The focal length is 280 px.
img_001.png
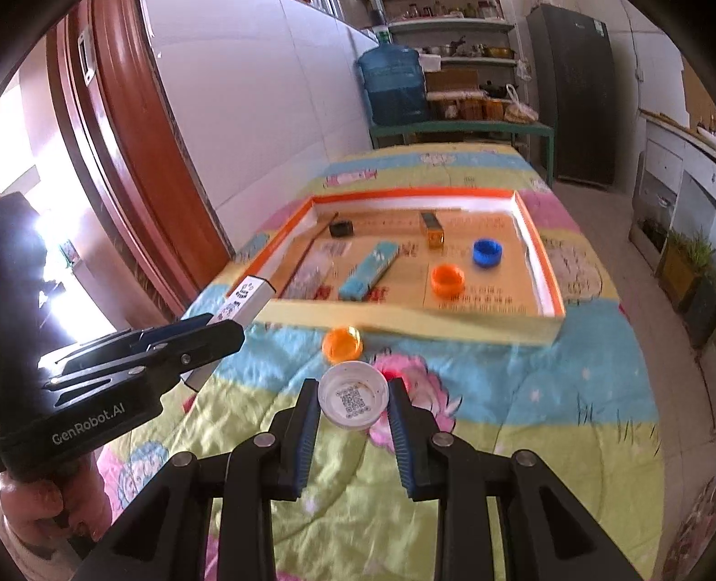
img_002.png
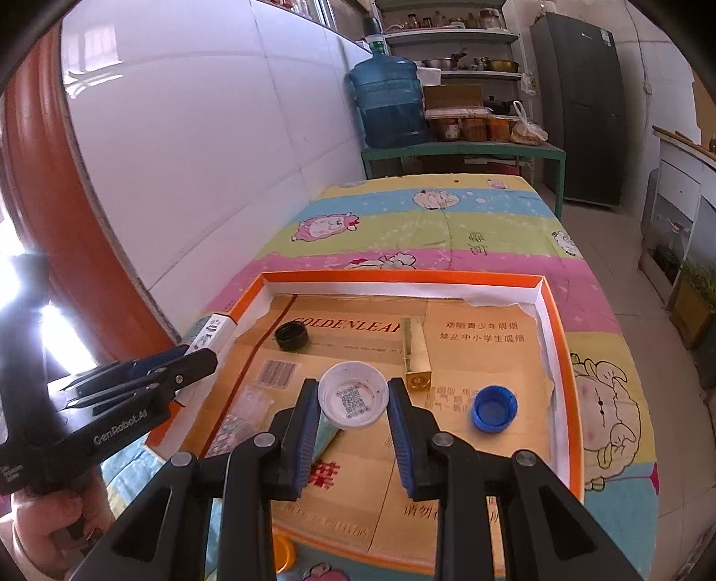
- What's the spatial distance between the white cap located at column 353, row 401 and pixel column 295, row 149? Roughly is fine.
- About 61 cm.
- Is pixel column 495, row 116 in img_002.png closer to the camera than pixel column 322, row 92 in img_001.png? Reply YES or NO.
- NO.
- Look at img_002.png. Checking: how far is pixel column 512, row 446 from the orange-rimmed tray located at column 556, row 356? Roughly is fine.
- About 8 cm.
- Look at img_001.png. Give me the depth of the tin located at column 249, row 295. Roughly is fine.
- About 15 cm.
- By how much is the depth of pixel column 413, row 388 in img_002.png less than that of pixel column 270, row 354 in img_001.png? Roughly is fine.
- 4 cm.
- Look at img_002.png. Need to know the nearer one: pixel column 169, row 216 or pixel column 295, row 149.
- Pixel column 169, row 216.
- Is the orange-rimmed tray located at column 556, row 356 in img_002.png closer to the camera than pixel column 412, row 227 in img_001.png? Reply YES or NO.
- YES.
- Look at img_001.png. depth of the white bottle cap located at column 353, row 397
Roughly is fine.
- About 11 cm.
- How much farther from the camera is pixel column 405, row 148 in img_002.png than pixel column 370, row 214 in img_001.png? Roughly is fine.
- 57 cm.
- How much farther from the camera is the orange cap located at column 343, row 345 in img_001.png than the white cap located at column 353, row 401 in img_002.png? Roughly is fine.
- 11 cm.
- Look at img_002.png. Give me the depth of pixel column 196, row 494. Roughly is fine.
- About 5 cm.
